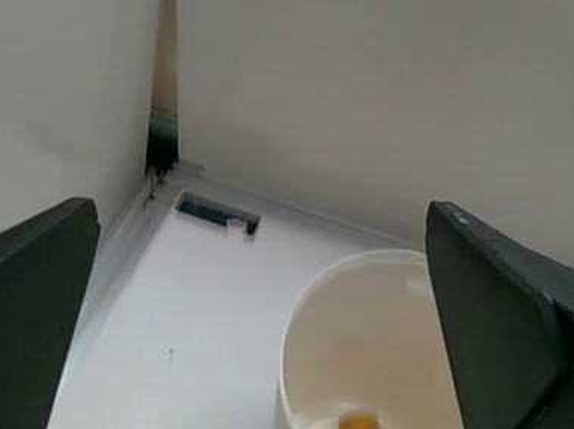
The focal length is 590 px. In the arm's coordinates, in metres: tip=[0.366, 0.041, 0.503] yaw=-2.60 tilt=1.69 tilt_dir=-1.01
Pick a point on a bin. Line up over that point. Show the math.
Bin: pixel (412, 339)
Spot straight below the gripper: below the image
Offset right in the image ≈ 0.168 m
Offset up in the image ≈ 0.158 m
Image right, in the arm's axes = (cos(yaw), sin(yaw)) = (cos(-2.60), sin(-2.60)) = (-0.857, -0.516)
Image up, in the arm's axes = (-sin(yaw), cos(yaw)) = (0.516, -0.857)
Move = offset right · image right + offset up · image up = 0.168 · (-0.857, -0.516) + 0.158 · (0.516, -0.857) = (-0.062, -0.222) m
Target = tip + move = (0.366, 0.041) + (-0.062, -0.222) = (0.304, -0.181) m
Length of the move = √((-0.062)² + (-0.222)²) = 0.230 m
Lined up already (within 0.02 m)? 0.230 ≥ 0.02, so no
